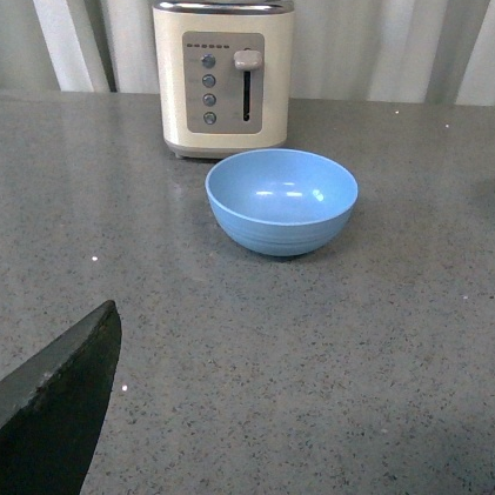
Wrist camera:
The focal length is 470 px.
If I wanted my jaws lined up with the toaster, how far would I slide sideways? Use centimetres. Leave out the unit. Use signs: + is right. -5.5
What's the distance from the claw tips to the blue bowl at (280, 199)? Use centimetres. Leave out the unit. 37.7
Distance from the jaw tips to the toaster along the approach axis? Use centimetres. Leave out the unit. 43.7
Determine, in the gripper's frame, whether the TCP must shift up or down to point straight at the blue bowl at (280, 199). down
